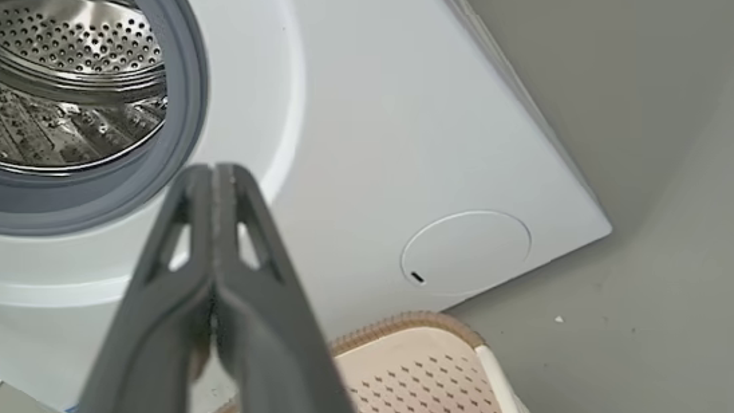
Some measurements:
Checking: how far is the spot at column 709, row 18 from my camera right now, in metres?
0.769 metres or so.
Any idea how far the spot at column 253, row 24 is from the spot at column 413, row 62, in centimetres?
About 11.7 centimetres apart.
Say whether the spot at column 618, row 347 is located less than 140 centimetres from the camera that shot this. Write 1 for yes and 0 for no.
1
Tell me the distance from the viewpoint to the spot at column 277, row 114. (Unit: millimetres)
Depth: 526 millimetres.
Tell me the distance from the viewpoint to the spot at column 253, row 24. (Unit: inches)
18.5 inches, roughly.
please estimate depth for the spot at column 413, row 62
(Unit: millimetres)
493 millimetres.
